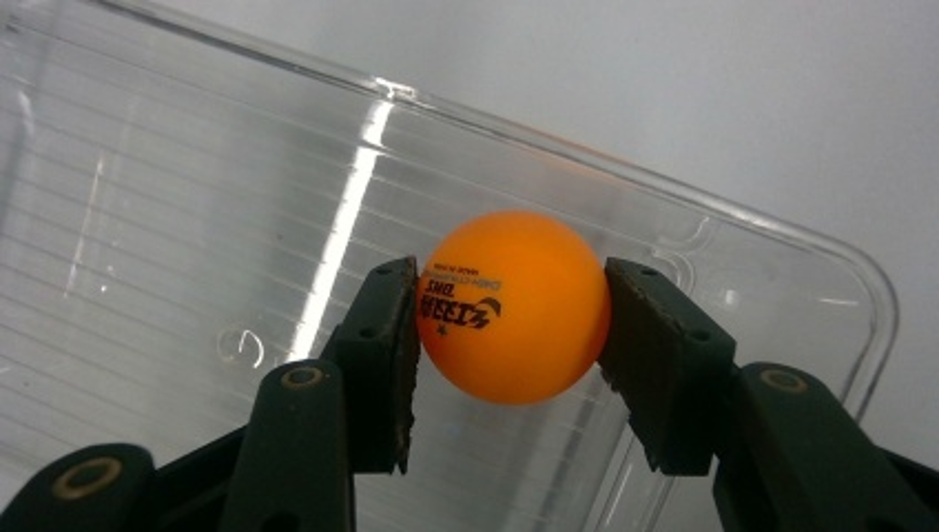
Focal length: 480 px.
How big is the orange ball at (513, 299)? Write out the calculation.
Actual size: about 3.3 cm
Opposite edges: (513, 211), (513, 402)
Size in the image = 402 - 211 = 191 px
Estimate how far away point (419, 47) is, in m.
0.15
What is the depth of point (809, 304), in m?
0.14
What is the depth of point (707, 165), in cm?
14.4
